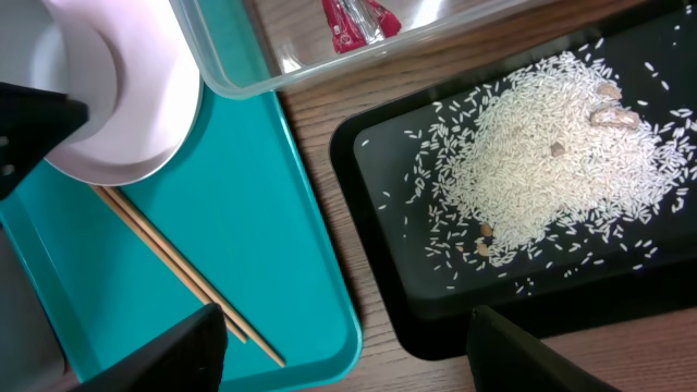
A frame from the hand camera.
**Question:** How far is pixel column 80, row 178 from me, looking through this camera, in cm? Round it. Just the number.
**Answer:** 30

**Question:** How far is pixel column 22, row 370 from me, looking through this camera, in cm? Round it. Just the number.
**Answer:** 34

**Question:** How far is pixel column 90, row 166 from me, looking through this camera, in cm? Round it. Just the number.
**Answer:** 31

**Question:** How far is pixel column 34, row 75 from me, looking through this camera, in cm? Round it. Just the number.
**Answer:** 30

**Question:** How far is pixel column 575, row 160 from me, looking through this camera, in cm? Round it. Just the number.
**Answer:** 25

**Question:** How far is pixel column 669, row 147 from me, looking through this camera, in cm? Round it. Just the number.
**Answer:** 24

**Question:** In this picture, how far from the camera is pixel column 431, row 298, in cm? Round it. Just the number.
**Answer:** 29

